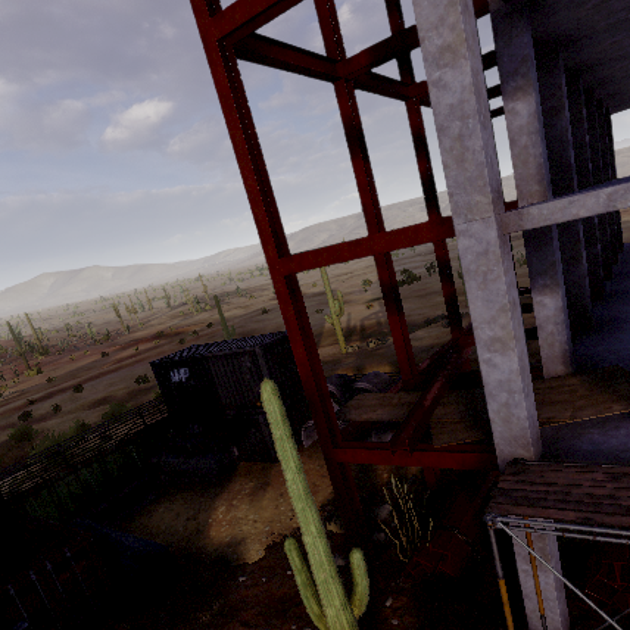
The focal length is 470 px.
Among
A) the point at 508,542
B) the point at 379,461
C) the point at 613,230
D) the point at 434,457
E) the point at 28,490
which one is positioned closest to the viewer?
the point at 434,457

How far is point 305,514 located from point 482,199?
5.30 metres

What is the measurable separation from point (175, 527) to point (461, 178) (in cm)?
1474

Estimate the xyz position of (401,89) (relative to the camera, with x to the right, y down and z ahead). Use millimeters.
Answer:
(2662, -6592, 14647)

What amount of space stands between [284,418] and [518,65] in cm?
822

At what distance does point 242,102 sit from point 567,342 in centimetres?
827

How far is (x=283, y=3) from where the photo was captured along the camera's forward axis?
827 cm

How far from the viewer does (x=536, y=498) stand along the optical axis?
5886mm

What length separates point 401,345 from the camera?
1271cm

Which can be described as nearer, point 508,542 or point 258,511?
point 508,542

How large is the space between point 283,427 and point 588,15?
1153 centimetres

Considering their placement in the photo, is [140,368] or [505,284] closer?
[505,284]

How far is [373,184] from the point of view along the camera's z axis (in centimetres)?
1247

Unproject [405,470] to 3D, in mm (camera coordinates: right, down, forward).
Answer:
(3127, 5346, 15329)

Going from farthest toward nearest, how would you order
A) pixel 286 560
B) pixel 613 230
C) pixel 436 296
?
pixel 436 296
pixel 613 230
pixel 286 560

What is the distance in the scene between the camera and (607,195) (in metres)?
5.92

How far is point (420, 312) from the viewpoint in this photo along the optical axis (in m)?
58.3

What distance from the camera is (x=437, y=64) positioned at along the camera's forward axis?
259 inches

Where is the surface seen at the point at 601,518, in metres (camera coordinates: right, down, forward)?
(3.49, 2.48, 5.11)

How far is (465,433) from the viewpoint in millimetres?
8513

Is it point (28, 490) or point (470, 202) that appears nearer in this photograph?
point (470, 202)

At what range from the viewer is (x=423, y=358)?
2646 centimetres

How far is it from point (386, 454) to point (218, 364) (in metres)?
11.3
